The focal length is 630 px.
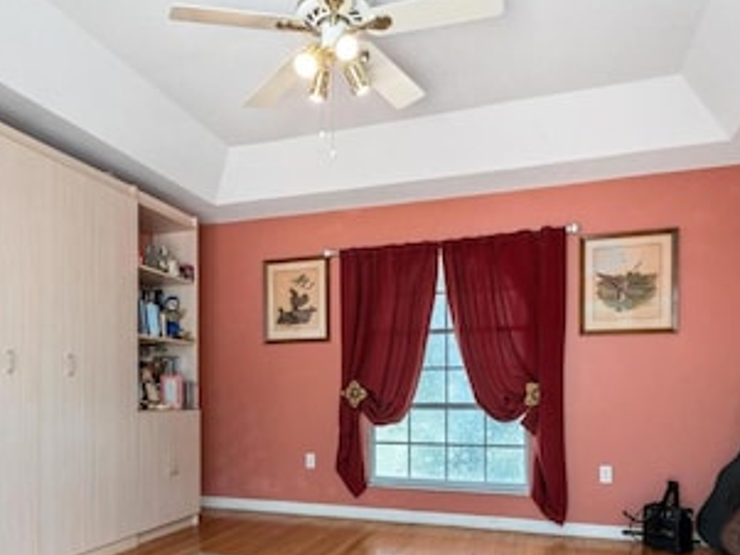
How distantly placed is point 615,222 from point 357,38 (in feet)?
8.68

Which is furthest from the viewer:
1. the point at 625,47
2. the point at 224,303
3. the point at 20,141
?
the point at 224,303

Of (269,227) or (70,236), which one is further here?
(269,227)

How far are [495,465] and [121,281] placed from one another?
2994 millimetres

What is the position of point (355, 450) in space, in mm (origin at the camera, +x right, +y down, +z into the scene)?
(-135, 1369, 4824)

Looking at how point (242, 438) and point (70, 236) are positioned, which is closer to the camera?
point (70, 236)

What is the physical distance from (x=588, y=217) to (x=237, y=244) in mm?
2703

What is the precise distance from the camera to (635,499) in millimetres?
4398

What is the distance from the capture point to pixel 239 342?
5.28 m

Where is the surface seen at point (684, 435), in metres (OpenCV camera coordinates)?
(2.03, 1.09, 4.43)

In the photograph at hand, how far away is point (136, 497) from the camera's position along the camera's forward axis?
378 cm

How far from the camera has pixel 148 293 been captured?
184 inches

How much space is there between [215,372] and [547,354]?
2.66 metres

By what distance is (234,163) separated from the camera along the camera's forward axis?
496 centimetres

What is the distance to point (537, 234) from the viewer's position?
188 inches

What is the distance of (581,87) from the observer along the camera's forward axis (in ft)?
14.0

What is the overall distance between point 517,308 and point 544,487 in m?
1.27

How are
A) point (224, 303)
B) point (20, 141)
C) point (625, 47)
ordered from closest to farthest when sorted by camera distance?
point (20, 141) < point (625, 47) < point (224, 303)

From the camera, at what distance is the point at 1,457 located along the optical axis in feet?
9.28

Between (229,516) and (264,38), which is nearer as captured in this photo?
(264,38)

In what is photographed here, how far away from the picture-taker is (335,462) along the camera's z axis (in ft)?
16.0

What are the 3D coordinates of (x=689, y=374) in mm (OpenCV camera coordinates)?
(2054, 686, 4478)

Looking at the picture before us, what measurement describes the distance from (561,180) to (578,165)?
0.85 feet
